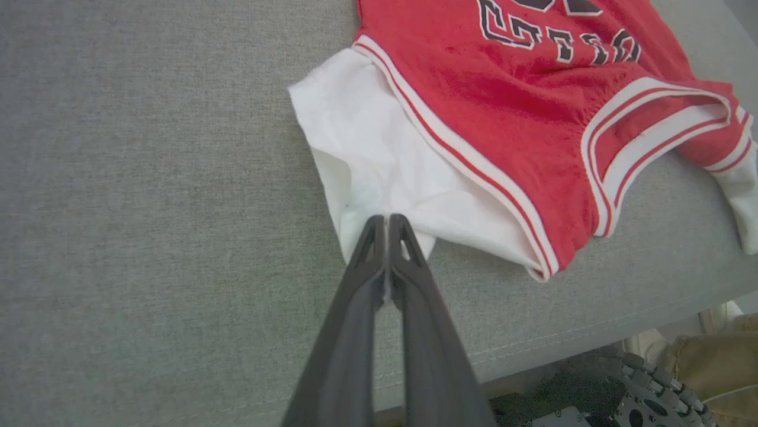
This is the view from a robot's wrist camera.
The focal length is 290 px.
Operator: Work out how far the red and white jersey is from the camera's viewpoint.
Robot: 19 cm
